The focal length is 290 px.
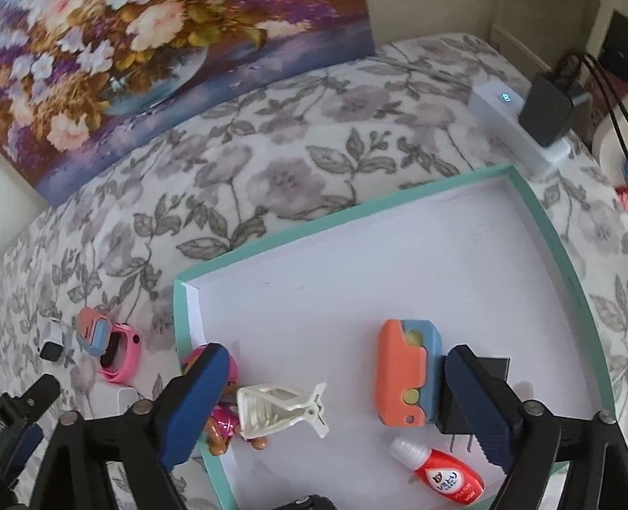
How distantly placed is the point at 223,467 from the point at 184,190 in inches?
10.67

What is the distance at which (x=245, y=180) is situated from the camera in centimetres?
27.8

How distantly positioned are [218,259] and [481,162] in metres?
0.246

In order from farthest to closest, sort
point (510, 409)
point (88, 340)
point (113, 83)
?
point (113, 83)
point (88, 340)
point (510, 409)

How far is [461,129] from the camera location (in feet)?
0.818

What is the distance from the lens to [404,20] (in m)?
0.333

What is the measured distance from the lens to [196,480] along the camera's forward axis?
0.182m

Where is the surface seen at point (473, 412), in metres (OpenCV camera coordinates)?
(0.052, 0.052, 0.077)

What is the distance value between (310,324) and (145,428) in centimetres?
15.7

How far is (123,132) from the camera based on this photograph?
332 millimetres

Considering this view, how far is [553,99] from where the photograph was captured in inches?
5.95

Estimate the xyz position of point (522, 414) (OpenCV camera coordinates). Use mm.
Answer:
(58, 45, 58)

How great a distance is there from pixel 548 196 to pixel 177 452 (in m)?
0.316

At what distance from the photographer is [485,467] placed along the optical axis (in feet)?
0.466

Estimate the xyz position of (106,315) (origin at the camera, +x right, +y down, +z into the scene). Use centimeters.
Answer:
(-23.4, 6.4, 26.3)

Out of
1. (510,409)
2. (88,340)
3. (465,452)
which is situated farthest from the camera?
(88,340)

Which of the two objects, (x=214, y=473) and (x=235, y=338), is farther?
(x=235, y=338)

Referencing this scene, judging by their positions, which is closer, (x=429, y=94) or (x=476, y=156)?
(x=476, y=156)

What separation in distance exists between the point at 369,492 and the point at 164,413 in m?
0.172

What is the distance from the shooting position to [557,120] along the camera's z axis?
0.526ft

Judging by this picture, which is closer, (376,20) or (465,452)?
(465,452)

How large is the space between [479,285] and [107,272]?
1.240 feet

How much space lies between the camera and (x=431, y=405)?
154 millimetres
